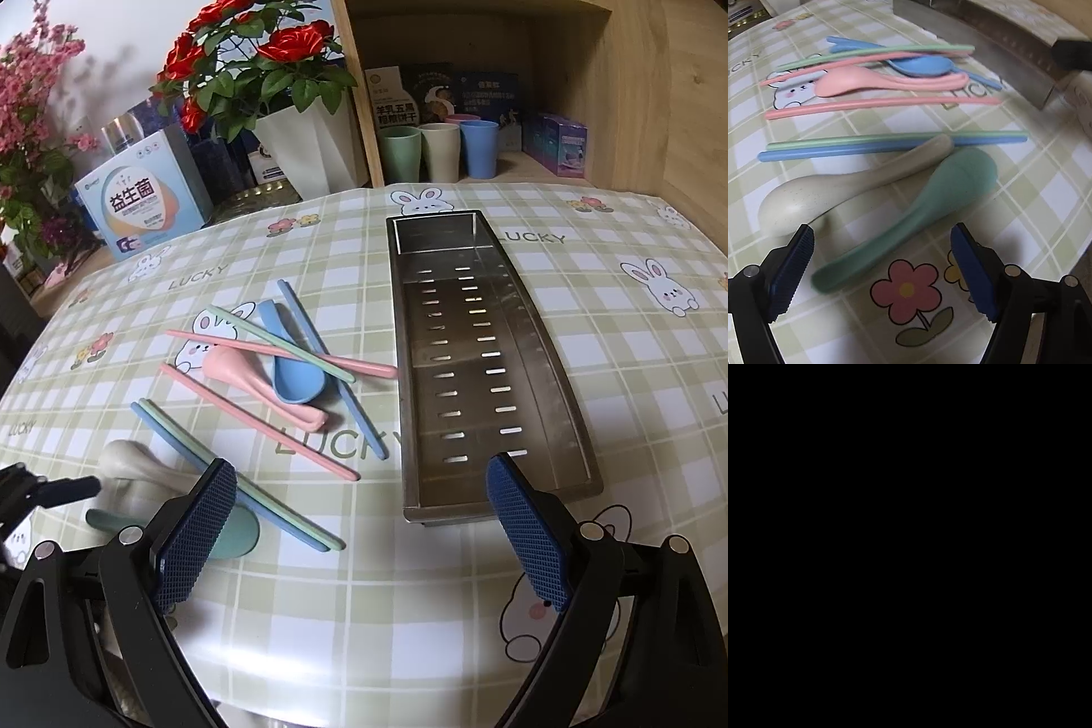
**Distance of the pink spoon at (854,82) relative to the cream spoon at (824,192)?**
around 103 millimetres

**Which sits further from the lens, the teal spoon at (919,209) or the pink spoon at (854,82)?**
the pink spoon

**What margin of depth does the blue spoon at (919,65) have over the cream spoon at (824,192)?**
around 58 millimetres

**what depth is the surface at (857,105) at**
around 183 millimetres

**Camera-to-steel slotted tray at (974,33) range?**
around 200 millimetres

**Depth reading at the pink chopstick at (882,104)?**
around 185 millimetres

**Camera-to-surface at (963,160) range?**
around 149 millimetres

